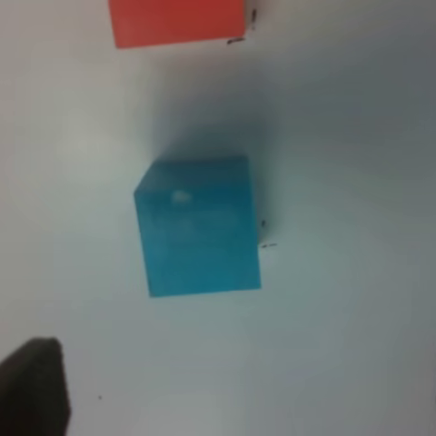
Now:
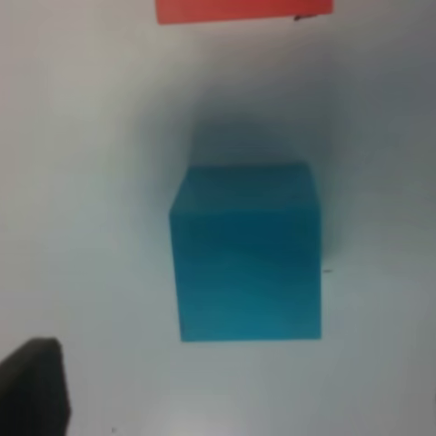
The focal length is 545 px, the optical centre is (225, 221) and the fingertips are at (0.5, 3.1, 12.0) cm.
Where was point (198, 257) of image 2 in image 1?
[159, 227]
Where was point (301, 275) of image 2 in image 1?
[240, 237]
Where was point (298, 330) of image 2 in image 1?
[241, 282]
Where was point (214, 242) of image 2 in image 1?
[171, 214]
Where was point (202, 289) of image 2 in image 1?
[163, 253]
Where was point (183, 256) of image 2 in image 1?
[146, 226]
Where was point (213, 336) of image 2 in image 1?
[174, 292]
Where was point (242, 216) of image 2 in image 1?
[192, 192]
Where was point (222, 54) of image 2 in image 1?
[173, 72]
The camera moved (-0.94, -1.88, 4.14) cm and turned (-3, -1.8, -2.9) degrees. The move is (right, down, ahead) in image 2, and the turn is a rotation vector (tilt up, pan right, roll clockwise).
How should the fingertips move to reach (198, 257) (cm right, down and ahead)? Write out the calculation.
In image 1: (159, 227)
Lens distortion: small
Without the rotation = (159, 227) rotated by (3, 1.8, 2.9) degrees = (177, 196)
Shift in y = 196 - 257 = -61 px
Pixels from centre = 196 - 221 = -25 px
Depth = (focal length * move down - pixels from centre * move ahead) / shift = (545 * (-1.88) - (-25) * 4.14) / (-61) = (-1024.6 - (-103.5)) / (-61) = -921.1 / (-61) = 15.1 cm
Right of the camera = (x - centre x) * depth / focal length = (198 - 225) * 15.1 / 545 = -0.7 cm
Down from the camera = (y - centre y) * depth / focal length = (257 - 221) * 15.1 / 545 = 1.0 cm
From the fingertips = (right, down, depth) - fingertips = (-0.7, 1.0, 15.1) - (0.5, 3.1, 12.0) = (-1.2, -2.1, 3.1) cm
Would closing now pinch that exact spot? no
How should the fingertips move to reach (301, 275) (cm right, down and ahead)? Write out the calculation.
In image 1: (240, 237)
Lens distortion: small
Without the rotation = (240, 237) rotated by (3, 1.8, 2.9) degrees = (257, 210)
Shift in y = 210 - 275 = -65 px
Pixels from centre = 210 - 221 = -11 px
Depth = (focal length * move down - pixels from centre * move ahead) / shift = (545 * (-1.88) - (-11) * 4.14) / (-65) = (-1024.6 - (-45.54)) / (-65) = -979.06 / (-65) = 15.1 cm
Right of the camera = (x - centre x) * depth / focal length = (301 - 225) * 15.1 / 545 = 2.1 cm
Down from the camera = (y - centre y) * depth / focal length = (275 - 221) * 15.1 / 545 = 1.5 cm
From the fingertips = (right, down, depth) - fingertips = (2.1, 1.5, 15.1) - (0.5, 3.1, 12.0) = (1.6, -1.6, 3.1) cm
Would closing now pinch that exact spot? no
